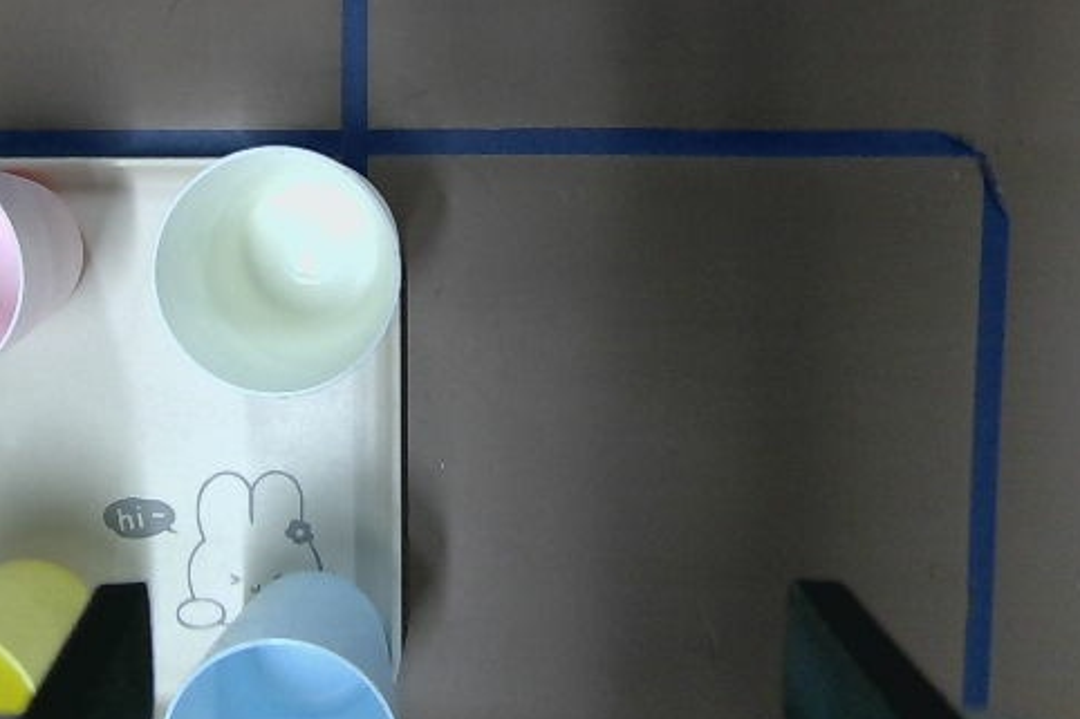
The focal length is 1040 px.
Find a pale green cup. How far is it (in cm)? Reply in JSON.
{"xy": [276, 267], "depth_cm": 40.1}
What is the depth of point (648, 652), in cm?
40.6
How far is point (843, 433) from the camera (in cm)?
39.6
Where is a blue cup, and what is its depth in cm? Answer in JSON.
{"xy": [281, 697], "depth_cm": 40.7}
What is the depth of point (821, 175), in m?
0.390
